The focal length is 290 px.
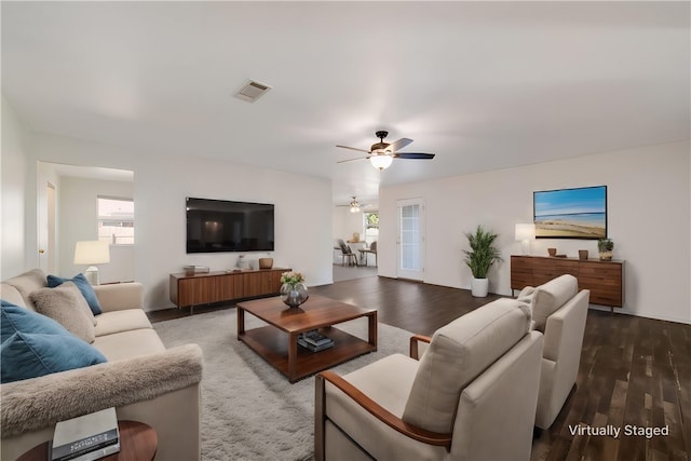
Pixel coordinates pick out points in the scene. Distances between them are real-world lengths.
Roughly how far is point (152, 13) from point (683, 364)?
5.02 m

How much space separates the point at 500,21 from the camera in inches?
65.6

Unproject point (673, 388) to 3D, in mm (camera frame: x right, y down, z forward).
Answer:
(2595, 1248, 2262)

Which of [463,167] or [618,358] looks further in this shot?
[463,167]

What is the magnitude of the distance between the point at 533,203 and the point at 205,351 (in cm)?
560

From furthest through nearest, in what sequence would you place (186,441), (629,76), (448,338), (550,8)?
(629,76), (550,8), (186,441), (448,338)

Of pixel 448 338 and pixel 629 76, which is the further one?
pixel 629 76

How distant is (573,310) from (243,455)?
7.28 ft

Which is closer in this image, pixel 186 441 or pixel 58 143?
pixel 186 441

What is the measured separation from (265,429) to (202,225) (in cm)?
381

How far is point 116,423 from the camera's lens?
998 millimetres

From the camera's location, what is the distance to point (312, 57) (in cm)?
202

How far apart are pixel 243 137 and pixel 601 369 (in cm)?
456

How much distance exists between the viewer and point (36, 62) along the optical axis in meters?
2.07

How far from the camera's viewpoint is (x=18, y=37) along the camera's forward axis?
180cm

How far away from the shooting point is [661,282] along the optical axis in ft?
13.2

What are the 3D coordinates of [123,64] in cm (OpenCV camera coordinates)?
(-163, -122, 209)

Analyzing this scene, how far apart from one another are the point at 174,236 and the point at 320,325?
131 inches

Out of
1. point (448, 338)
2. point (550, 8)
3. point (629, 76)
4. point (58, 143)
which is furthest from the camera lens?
point (58, 143)

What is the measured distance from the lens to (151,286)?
4375 millimetres

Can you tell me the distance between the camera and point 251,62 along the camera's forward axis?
208 cm

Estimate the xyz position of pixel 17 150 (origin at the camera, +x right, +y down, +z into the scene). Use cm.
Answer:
(-346, -84, 301)

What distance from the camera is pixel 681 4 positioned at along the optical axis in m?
1.55
